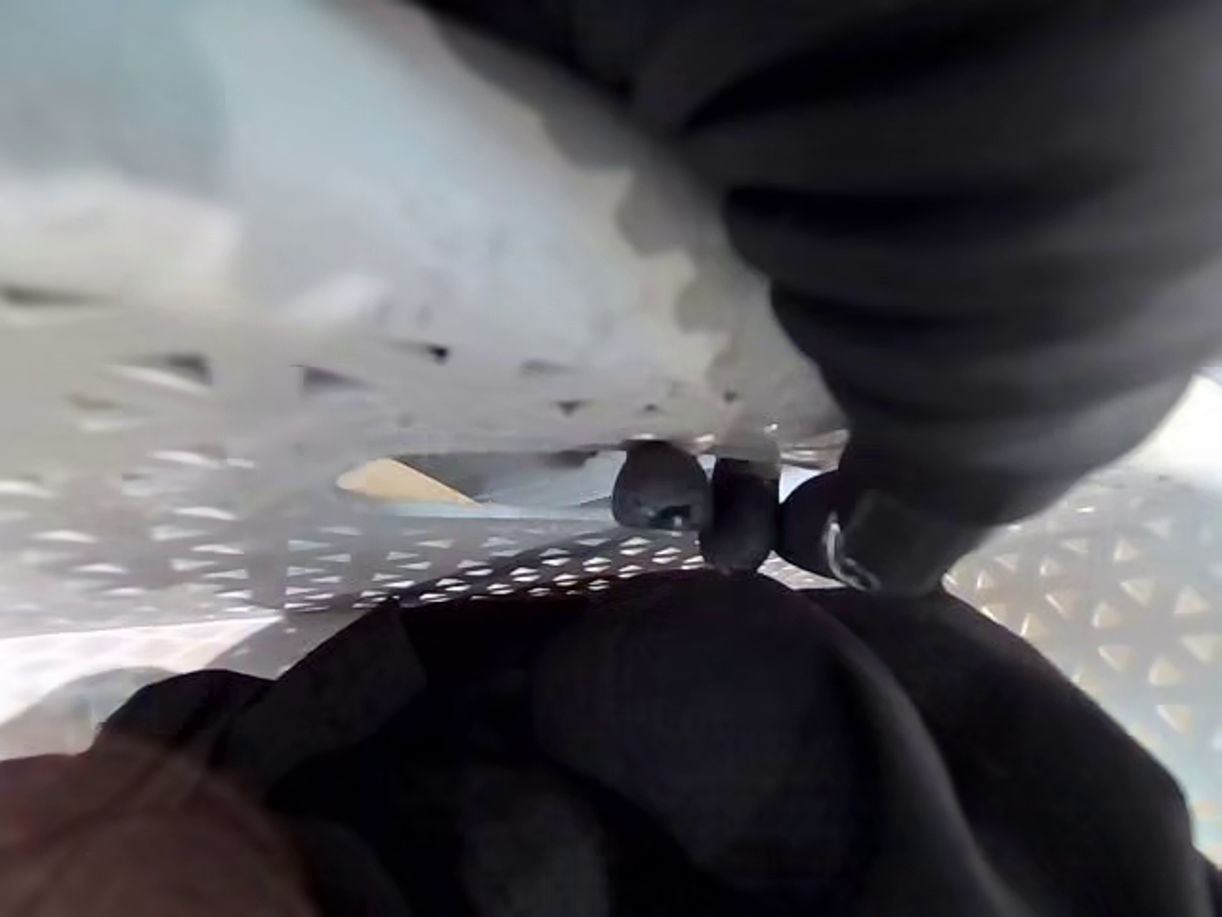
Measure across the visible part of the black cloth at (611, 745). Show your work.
True size ≈ 19.5 cm
Opposite edges: (96, 745), (1135, 745)
Size in the image = 1135 − 96 = 1039 px
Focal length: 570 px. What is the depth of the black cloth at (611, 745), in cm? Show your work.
Depth = focal length × true size / size in the image = 570 × 19.5 / 1039 = 10.7 cm
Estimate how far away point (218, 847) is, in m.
0.080
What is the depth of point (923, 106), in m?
0.040
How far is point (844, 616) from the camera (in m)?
0.142
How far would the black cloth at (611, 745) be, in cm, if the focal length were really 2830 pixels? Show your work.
Depth = focal length × true size / size in the image = 2830 × 19.5 / 1039 = 53.1 cm
